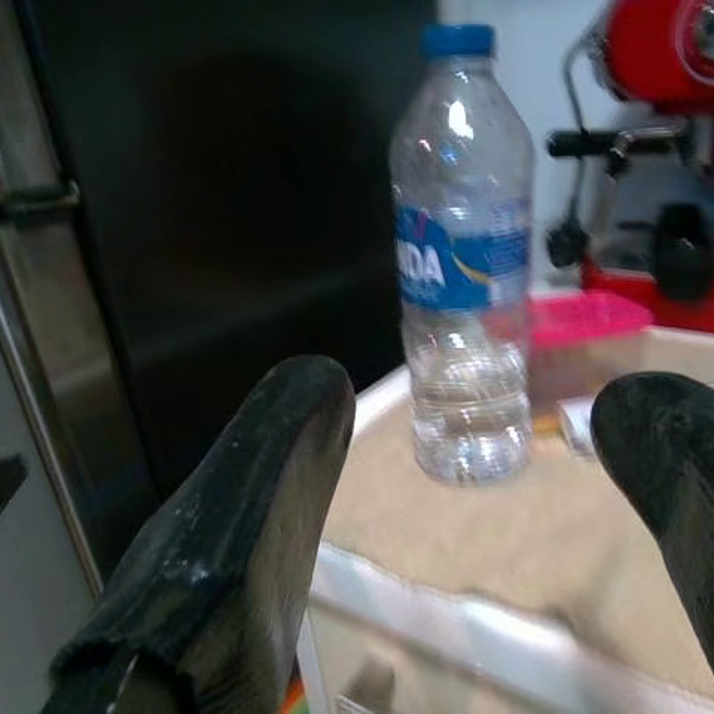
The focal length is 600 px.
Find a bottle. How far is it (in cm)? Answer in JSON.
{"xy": [461, 148], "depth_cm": 23.7}
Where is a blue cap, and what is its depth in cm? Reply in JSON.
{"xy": [445, 40], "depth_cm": 23.2}
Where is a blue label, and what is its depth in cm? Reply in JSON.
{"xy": [464, 271], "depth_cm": 24.7}
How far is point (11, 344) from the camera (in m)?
0.350
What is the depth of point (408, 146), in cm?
24.5
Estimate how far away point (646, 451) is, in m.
0.086
